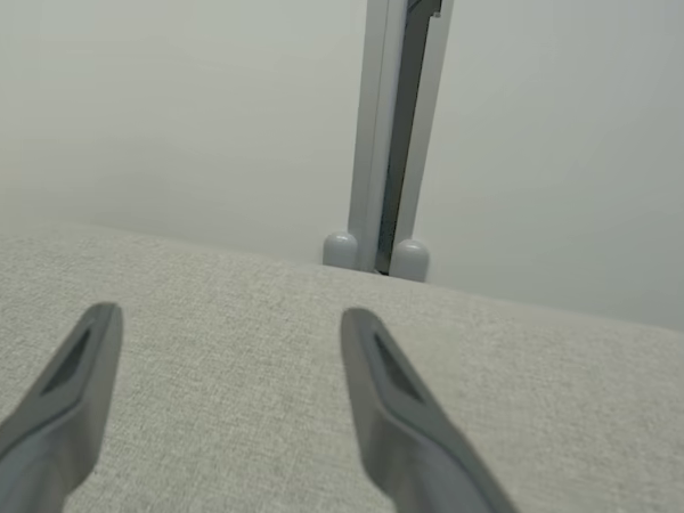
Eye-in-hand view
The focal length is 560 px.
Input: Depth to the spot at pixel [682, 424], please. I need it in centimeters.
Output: 25.2 cm.
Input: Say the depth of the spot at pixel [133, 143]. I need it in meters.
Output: 0.645 m.
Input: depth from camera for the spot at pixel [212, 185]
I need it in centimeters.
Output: 65.2 cm.
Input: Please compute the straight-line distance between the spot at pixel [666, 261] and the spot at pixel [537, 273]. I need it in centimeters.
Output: 11.1 cm.
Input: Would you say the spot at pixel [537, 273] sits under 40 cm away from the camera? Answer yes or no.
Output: No.
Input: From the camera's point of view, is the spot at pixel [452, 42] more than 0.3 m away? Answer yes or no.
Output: Yes.
